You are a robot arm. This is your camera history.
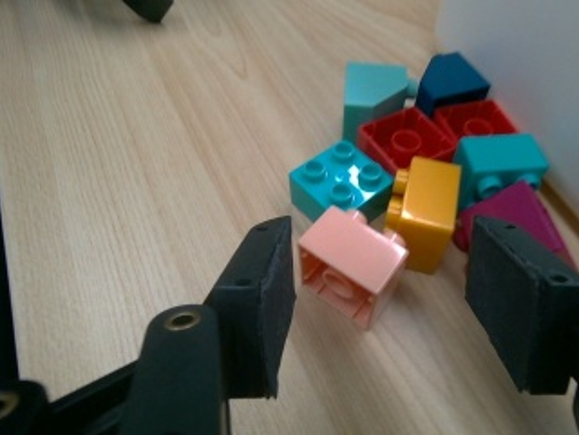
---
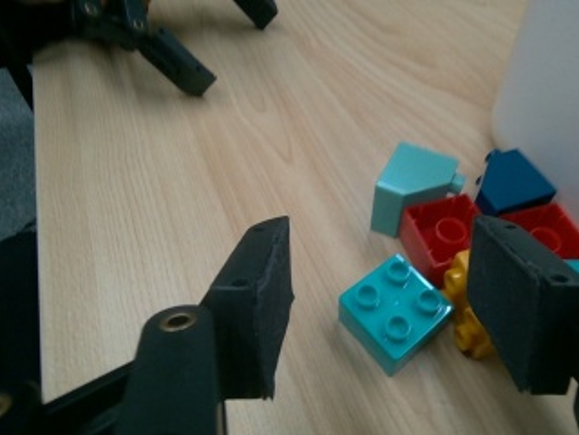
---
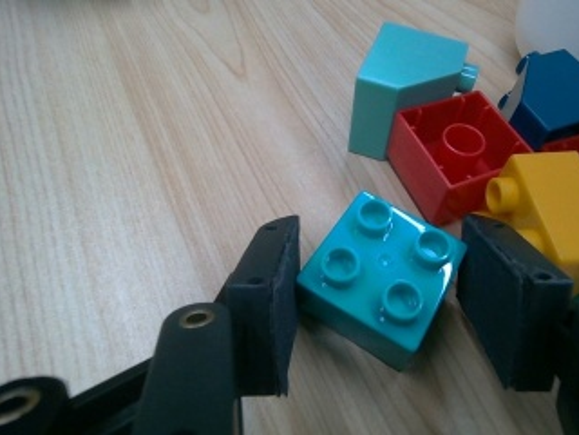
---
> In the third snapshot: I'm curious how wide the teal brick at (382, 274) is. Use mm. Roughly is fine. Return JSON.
{"estimate_mm": 28}
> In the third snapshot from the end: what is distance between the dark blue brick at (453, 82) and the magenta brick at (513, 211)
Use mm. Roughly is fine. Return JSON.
{"estimate_mm": 72}
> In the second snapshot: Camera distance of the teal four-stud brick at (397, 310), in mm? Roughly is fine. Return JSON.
{"estimate_mm": 145}
